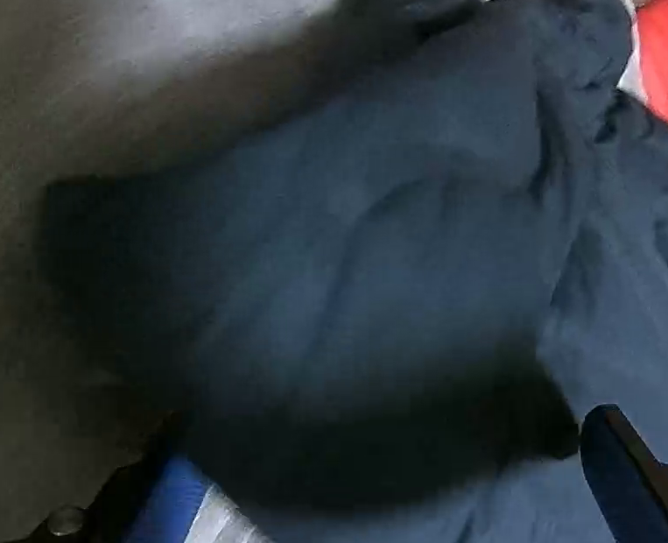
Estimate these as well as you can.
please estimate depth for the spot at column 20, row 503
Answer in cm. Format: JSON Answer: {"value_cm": 8.4}
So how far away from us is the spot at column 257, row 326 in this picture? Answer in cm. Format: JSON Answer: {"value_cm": 9.0}
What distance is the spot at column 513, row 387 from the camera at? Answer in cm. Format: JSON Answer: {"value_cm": 10.8}
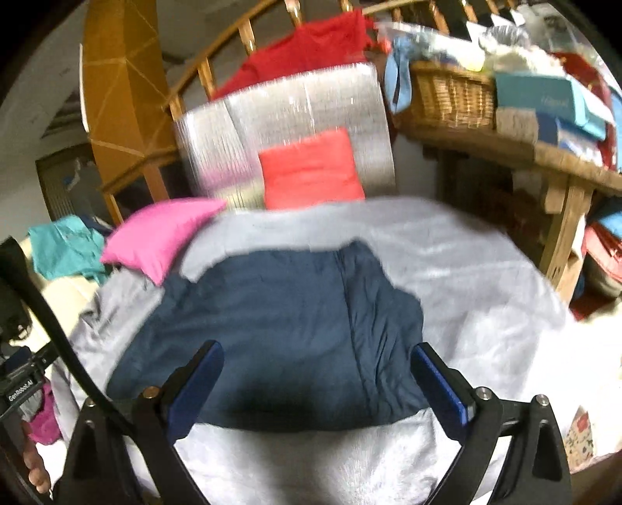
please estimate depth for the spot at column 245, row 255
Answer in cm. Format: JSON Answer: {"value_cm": 40.5}
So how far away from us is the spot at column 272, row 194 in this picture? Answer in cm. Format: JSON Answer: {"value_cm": 92.4}
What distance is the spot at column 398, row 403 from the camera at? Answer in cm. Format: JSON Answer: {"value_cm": 19.9}
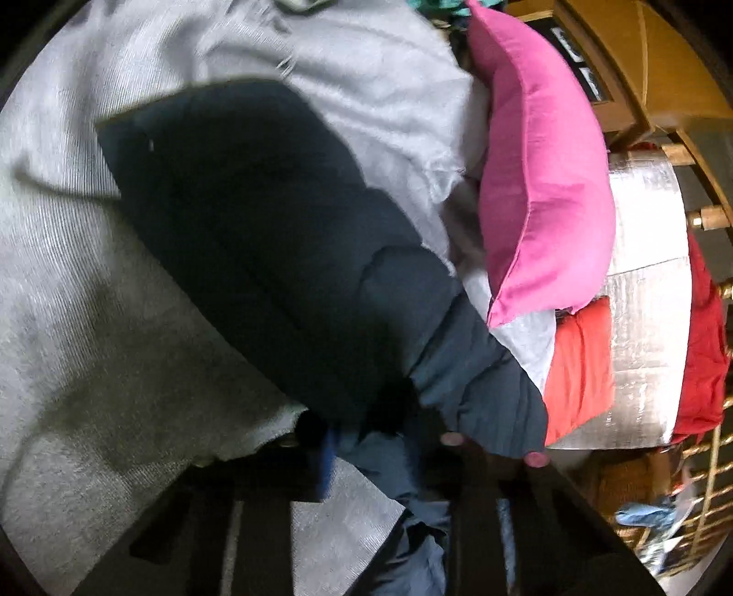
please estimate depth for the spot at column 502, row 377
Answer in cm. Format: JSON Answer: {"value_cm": 16.4}
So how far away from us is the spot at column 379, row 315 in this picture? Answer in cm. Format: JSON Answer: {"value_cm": 11.0}
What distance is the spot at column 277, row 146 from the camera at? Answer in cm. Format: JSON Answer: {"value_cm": 9.1}
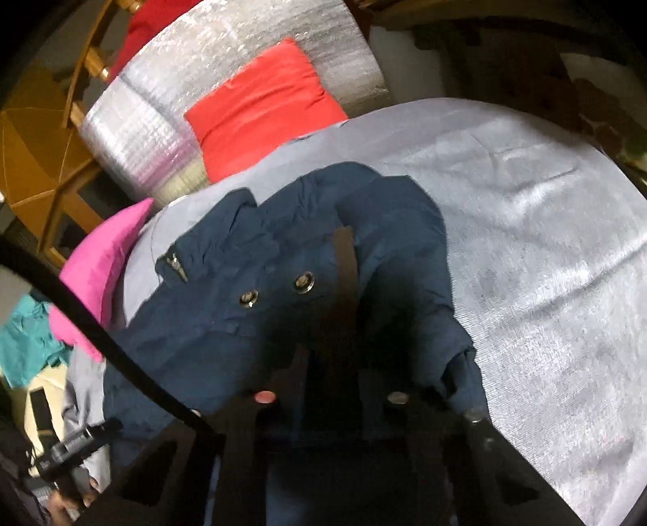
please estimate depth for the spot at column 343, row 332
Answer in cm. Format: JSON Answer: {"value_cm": 13.1}
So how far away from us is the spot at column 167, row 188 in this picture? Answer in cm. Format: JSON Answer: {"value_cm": 74.5}
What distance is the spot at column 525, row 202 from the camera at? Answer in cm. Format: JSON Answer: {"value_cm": 14.6}
